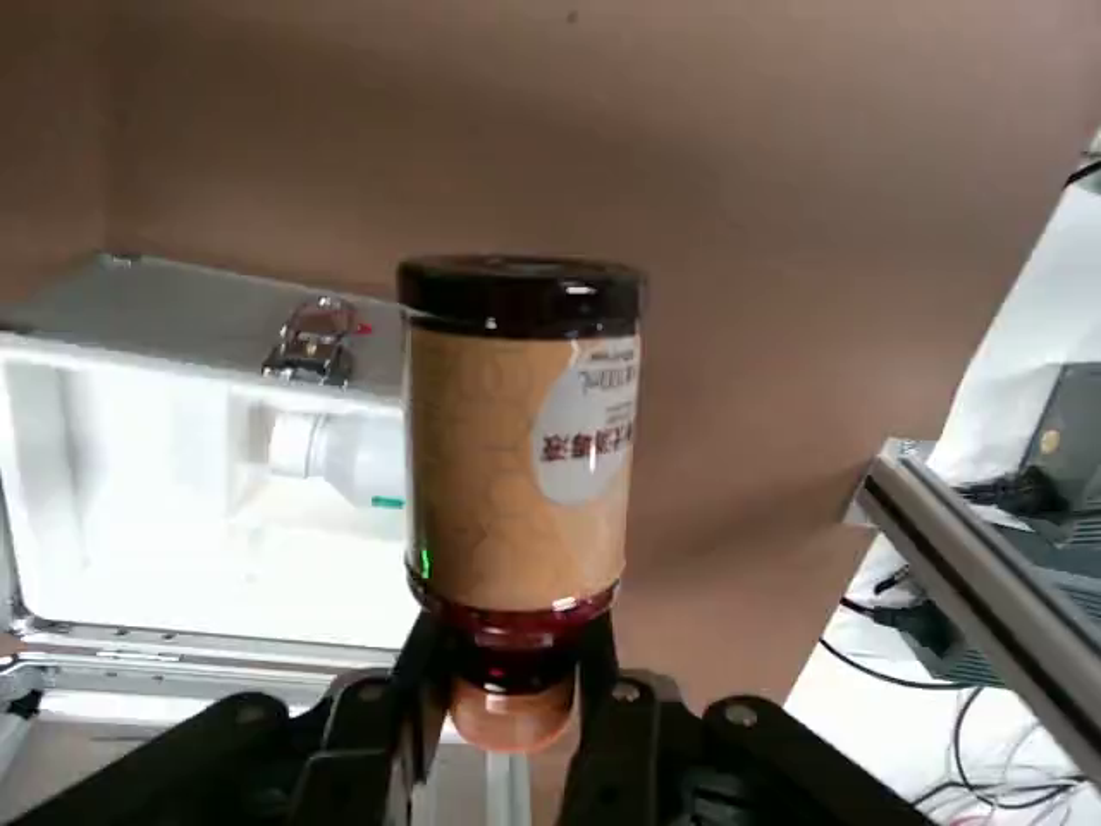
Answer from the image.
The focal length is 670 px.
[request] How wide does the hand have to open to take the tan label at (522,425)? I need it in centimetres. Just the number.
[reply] 3.9
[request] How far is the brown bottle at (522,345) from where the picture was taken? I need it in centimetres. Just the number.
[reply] 10.5
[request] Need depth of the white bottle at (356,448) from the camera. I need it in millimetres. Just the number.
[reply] 273
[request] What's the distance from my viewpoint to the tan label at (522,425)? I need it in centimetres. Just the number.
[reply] 10.9
